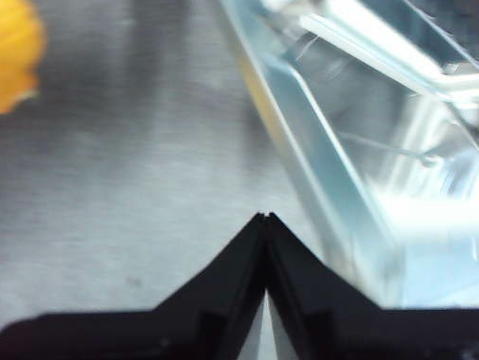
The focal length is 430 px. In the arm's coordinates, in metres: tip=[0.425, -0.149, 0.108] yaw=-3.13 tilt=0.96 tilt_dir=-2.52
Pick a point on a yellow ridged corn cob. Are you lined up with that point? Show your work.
Yellow ridged corn cob: at (1, 34)
Spot straight below the gripper: (102, 229)
Offset right in the picture ≈ -0.054 m
Offset up in the picture ≈ 0.063 m
Picture right, in the arm's axes = (cos(yaw), sin(yaw)) = (cos(-3.13), sin(-3.13)) = (-1.000, -0.012)
Picture up, in the arm's axes = (-sin(yaw), cos(yaw)) = (0.012, -1.000)
Move = offset right × picture right + offset up × picture up = -0.054 × (-1.000, -0.012) + 0.063 × (0.012, -1.000) = (0.055, -0.062) m
Goal = tip + move = (0.425, -0.149) + (0.055, -0.062) = (0.480, -0.211) m
Length of the move = √(0.055² + (-0.062)²) = 0.083 m
Lined up (within 0.02 m)? 0.083 ≥ 0.02, so no
